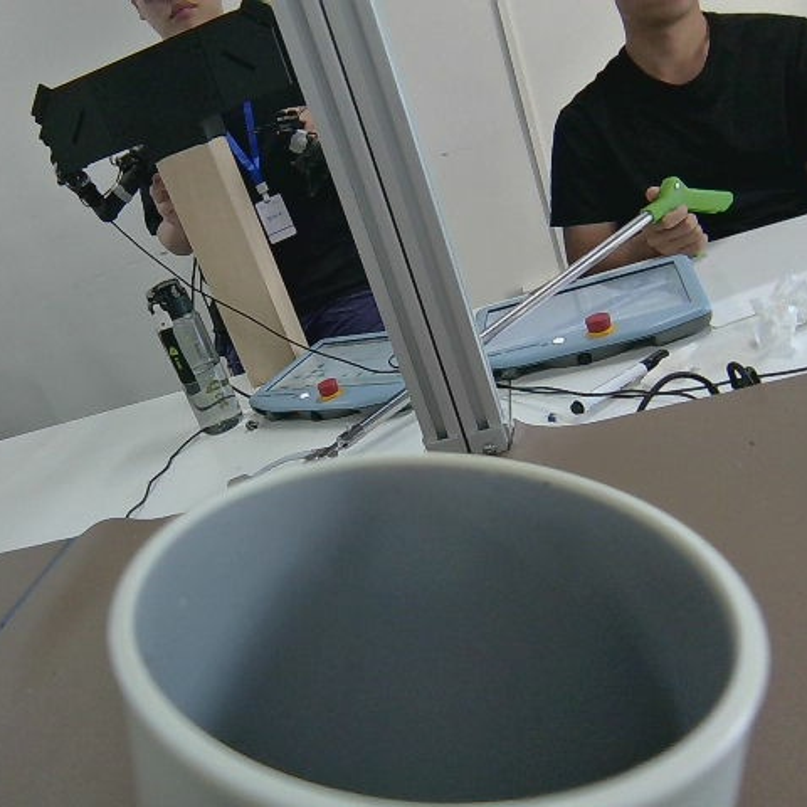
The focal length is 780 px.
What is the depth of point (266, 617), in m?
0.141
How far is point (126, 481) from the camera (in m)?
1.139
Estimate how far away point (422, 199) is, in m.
0.518
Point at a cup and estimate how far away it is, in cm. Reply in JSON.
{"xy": [436, 629], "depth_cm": 15.3}
